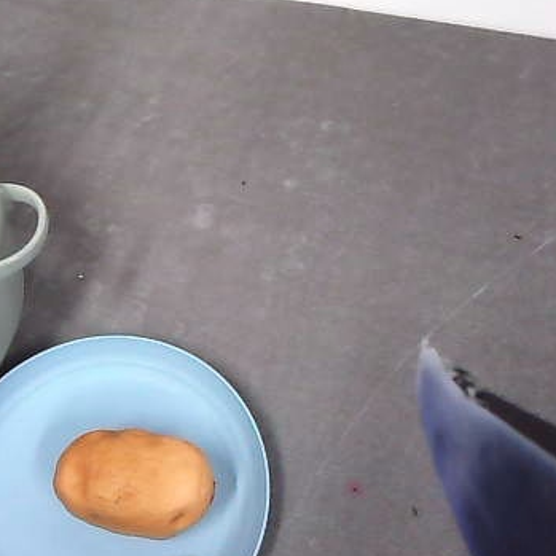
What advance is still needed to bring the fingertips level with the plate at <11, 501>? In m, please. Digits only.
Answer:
0.245
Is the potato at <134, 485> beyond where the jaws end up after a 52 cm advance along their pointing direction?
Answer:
No
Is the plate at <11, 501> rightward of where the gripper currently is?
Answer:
No
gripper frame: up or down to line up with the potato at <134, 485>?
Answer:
down
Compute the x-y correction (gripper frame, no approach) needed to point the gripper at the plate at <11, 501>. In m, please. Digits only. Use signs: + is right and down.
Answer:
(-0.101, 0.241)
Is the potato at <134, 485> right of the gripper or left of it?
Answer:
left
